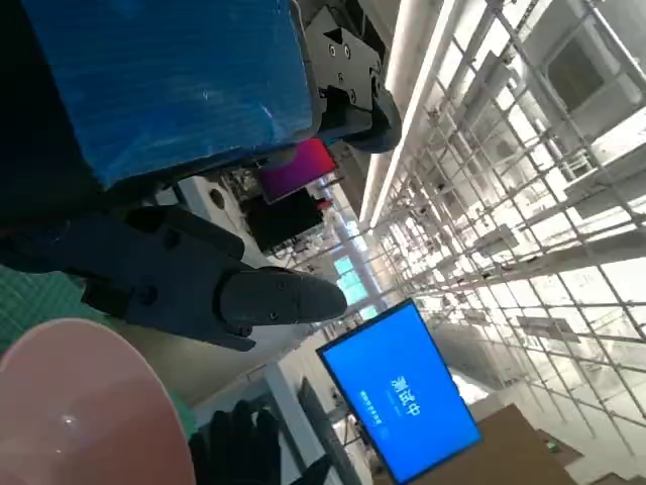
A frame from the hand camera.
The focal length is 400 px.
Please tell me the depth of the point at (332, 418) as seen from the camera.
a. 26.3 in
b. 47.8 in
b.

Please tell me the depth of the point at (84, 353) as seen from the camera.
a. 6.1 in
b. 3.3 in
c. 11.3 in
c.

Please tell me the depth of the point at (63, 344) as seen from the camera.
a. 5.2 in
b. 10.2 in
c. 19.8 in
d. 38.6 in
b.

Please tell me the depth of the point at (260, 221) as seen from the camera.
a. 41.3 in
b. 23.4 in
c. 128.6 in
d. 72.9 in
d.

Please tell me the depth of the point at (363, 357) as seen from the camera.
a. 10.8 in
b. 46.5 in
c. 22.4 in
b.

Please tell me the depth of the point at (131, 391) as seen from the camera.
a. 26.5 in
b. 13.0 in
b.

